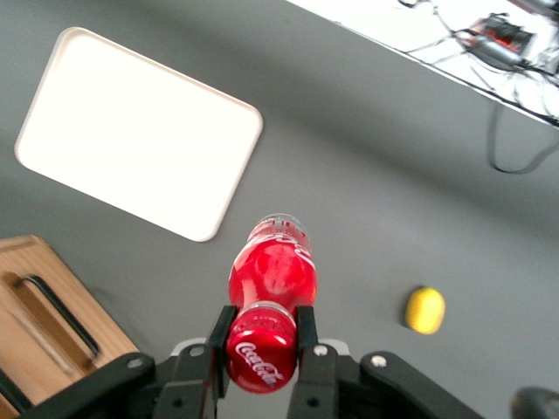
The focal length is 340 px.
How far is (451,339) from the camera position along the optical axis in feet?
2.179

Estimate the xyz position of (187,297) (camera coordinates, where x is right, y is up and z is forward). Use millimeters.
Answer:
(-182, -165, 635)

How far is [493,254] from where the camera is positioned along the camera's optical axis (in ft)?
2.155

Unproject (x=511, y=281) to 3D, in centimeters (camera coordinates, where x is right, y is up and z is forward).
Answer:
(45.3, -14.2, 66.2)

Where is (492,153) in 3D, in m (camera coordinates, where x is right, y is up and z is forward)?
(0.402, 0.110, 0.643)

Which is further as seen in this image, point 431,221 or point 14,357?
point 431,221

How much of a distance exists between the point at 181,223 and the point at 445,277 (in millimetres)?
518

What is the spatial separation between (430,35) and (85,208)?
71.5 cm

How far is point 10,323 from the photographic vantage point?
1.497 feet

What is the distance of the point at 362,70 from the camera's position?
2.034ft

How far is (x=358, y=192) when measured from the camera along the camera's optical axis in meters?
0.636

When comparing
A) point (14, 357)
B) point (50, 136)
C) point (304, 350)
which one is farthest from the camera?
point (50, 136)

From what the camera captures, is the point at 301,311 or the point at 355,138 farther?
the point at 355,138

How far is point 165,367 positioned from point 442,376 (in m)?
0.726

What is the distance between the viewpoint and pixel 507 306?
66.6 cm

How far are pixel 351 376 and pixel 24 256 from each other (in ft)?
2.086

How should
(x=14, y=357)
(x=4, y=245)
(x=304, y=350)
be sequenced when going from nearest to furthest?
(x=304, y=350)
(x=14, y=357)
(x=4, y=245)

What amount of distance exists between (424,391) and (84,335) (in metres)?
0.563

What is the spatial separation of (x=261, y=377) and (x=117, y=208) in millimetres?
587

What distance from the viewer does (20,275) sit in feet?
1.696

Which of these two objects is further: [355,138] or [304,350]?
[355,138]

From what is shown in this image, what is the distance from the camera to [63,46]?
0.591 meters

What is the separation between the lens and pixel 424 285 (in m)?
0.655
